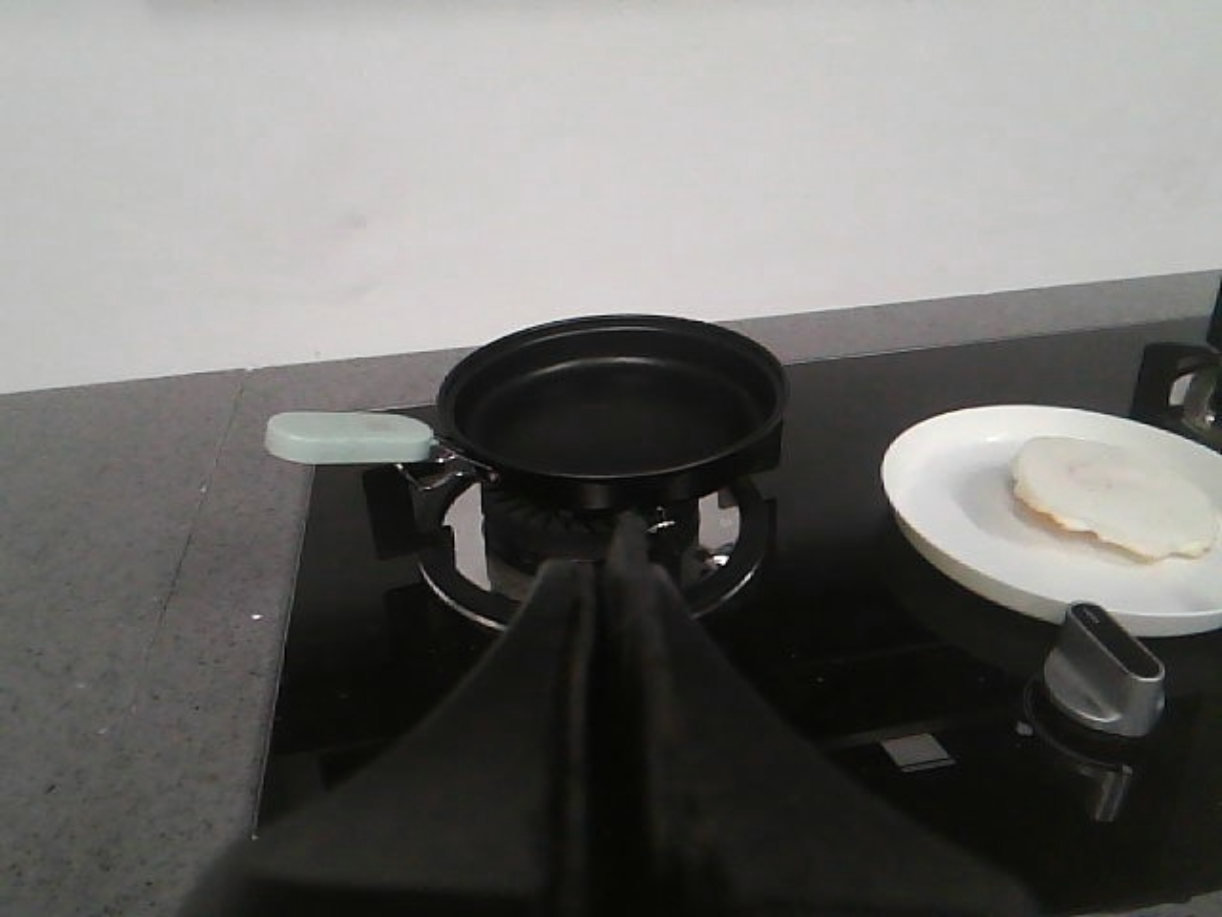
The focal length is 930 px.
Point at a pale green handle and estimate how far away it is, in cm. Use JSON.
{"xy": [308, 438], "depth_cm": 35.1}
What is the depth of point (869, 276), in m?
0.758
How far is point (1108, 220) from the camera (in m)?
0.778
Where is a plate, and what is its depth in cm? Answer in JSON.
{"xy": [948, 486], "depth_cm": 49.9}
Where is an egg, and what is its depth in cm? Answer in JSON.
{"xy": [1096, 488], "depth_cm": 49.1}
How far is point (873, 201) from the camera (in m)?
0.725
